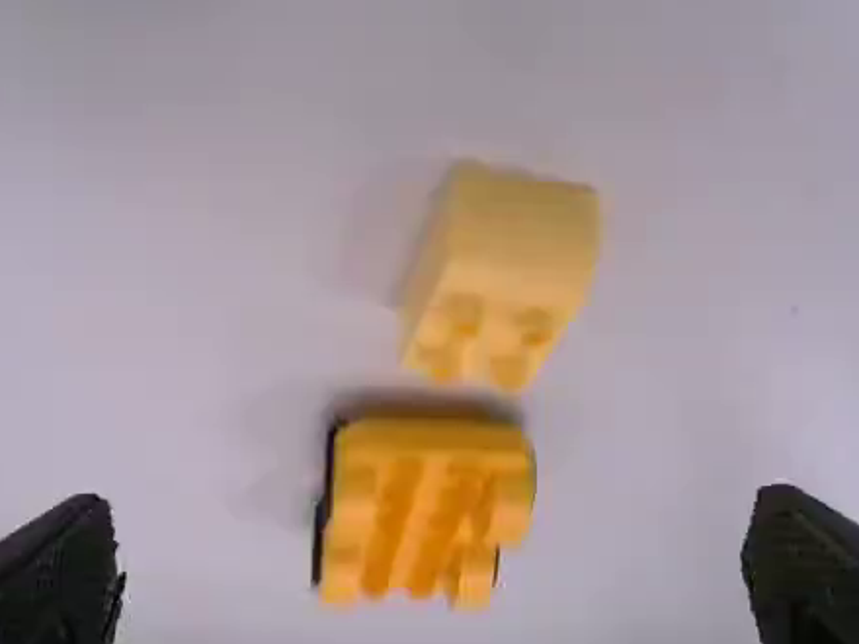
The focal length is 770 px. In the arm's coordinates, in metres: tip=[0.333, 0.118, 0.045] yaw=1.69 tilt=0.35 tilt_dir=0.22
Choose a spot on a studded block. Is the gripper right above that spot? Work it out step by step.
Studded block: at (514, 244)
Going straight down, the gripper lands at: (419, 137)
Gap right in the picture ≈ 0.018 m
Gap up in the picture ≈ -0.017 m
Picture right, in the arm's axes = (cos(yaw), sin(yaw)) = (cos(1.69), sin(1.69)) = (-0.119, 0.993)
Picture up, in the arm's axes = (-sin(yaw), cos(yaw)) = (-0.993, -0.119)
Move = gap right × picture right + gap up × picture up = 0.018 × (-0.119, 0.993) + (-0.017) × (-0.993, -0.119) = (0.015, 0.020) m
Goal = tip + move = (0.333, 0.118) + (0.015, 0.020) = (0.348, 0.138) m
Distance to move = √(0.015² + 0.020²) = 0.025 m
Lined up (within 0.02 m)? 0.025 ≥ 0.02, so no
